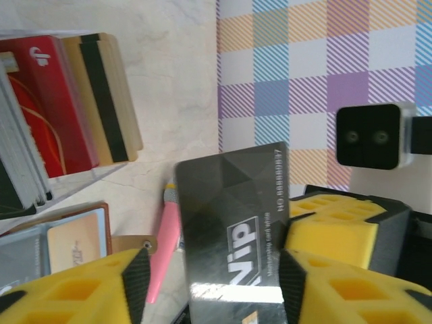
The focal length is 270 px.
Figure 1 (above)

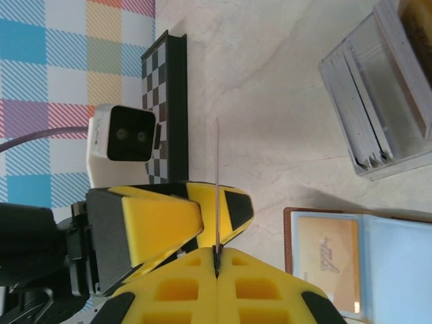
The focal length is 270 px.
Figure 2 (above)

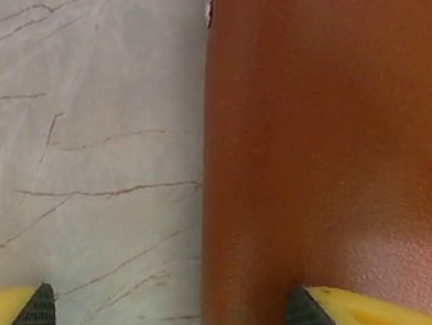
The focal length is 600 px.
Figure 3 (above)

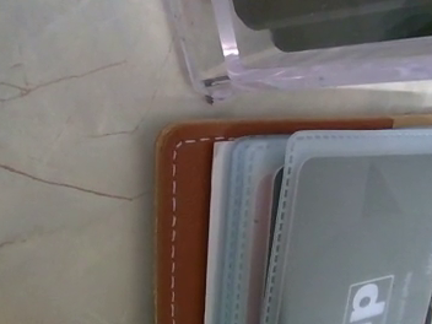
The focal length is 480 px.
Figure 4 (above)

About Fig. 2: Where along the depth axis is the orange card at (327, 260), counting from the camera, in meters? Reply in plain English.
The camera is 0.25 meters from the orange card at (327, 260).
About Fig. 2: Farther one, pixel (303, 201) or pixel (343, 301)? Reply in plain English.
The more distant is pixel (303, 201).
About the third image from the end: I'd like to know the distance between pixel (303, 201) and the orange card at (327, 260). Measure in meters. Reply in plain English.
0.07 meters or so.
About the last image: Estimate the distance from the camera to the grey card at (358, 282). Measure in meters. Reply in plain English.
Roughly 0.10 meters from the viewpoint.
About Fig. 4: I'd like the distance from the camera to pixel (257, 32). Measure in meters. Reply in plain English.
Its depth is about 0.09 meters.
